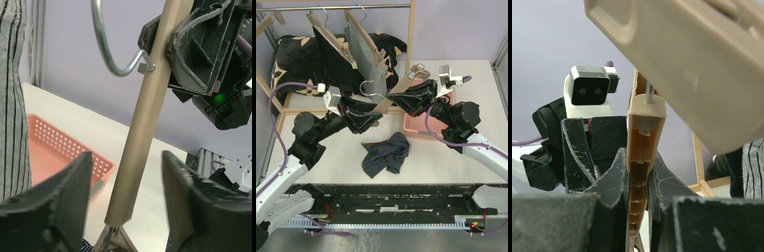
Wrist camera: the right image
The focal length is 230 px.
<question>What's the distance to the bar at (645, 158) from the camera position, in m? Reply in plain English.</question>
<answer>The bar at (645, 158) sits about 0.101 m away.</answer>
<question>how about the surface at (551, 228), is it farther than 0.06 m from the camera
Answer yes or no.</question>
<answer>No</answer>
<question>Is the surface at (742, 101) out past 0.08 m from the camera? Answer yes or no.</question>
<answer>No</answer>
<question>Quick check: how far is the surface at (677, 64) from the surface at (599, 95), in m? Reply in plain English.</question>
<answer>It comes to 0.206 m.</answer>
